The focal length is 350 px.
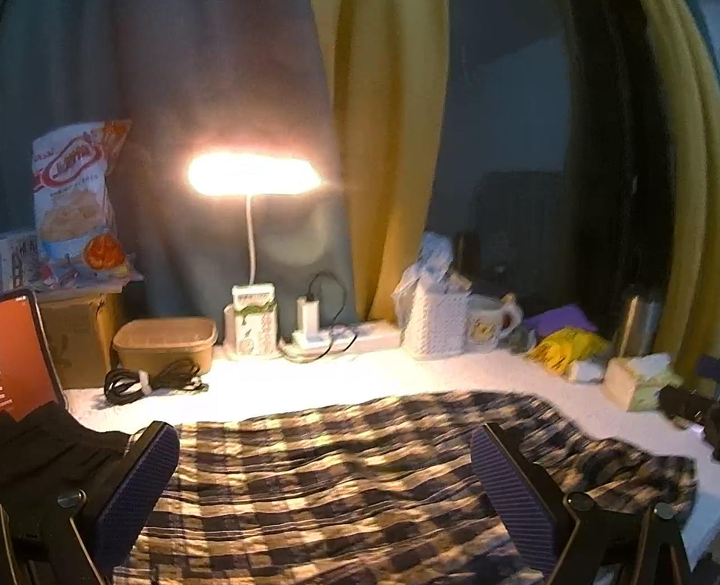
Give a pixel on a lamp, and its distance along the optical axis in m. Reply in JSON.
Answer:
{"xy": [252, 174], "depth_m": 0.421}

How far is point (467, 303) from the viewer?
0.57 meters

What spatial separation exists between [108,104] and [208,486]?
606 millimetres

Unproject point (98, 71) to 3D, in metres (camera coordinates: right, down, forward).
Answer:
(-0.433, -0.407, 0.380)

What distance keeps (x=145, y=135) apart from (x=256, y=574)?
1.929 feet

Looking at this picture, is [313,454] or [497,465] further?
[313,454]

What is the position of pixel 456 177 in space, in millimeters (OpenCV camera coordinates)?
(246, -291, 821)

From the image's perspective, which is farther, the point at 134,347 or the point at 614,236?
the point at 614,236

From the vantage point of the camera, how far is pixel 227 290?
0.56m

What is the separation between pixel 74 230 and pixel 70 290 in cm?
9.4

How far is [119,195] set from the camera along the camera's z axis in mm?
458

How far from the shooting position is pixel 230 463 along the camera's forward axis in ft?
0.98

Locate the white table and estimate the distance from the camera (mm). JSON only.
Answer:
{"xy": [272, 383], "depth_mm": 470}

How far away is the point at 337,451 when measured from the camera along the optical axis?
0.33 m

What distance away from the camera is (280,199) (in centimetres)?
49.4

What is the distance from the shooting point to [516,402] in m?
0.40

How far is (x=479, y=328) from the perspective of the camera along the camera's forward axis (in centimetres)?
59.7

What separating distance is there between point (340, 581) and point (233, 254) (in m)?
0.49

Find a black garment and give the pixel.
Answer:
[13, 461]
